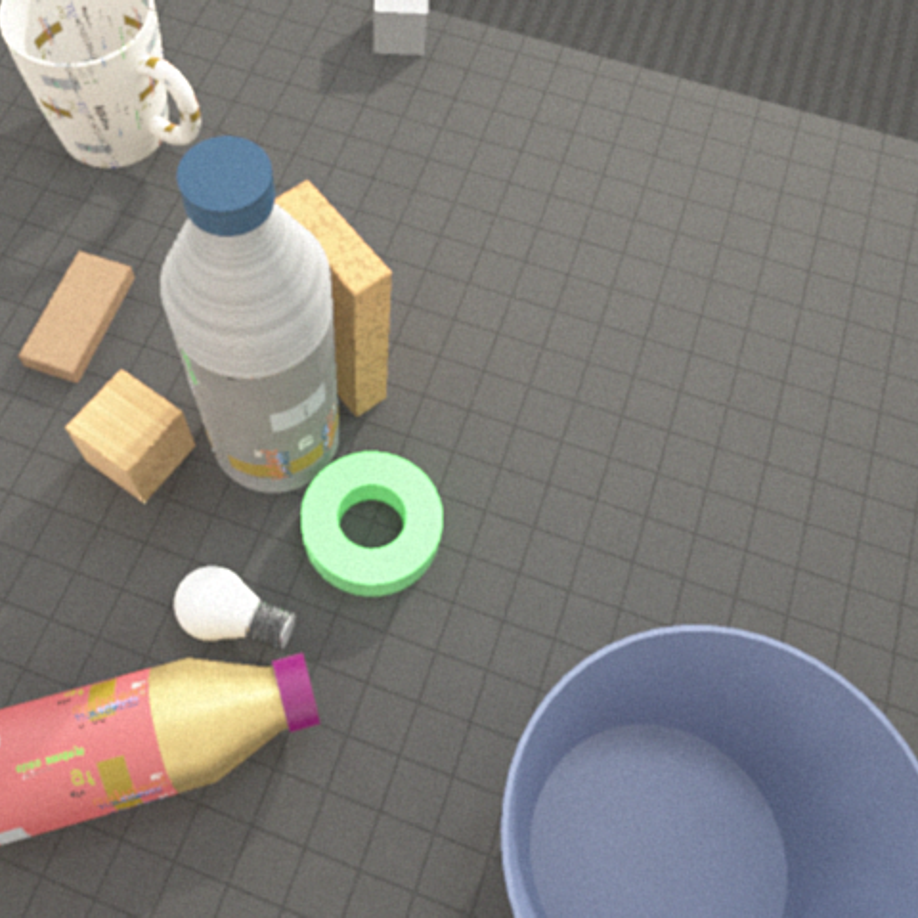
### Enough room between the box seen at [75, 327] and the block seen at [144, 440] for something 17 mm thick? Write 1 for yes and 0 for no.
1

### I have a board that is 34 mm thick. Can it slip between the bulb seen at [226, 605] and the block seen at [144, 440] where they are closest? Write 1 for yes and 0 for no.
1

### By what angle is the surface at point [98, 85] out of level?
87 degrees

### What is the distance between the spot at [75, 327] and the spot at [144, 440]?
94 mm

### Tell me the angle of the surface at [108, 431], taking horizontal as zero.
0 degrees

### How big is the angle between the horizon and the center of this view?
65 degrees

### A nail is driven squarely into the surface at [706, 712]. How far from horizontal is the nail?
15 degrees

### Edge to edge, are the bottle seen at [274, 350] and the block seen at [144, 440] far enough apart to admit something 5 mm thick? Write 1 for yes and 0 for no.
1

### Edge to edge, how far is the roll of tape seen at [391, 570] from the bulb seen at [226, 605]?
24 mm

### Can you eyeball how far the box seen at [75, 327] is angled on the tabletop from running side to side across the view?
73 degrees

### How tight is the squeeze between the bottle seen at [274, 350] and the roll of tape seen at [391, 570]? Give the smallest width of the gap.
6 mm

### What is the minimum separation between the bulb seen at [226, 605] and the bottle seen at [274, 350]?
46 mm

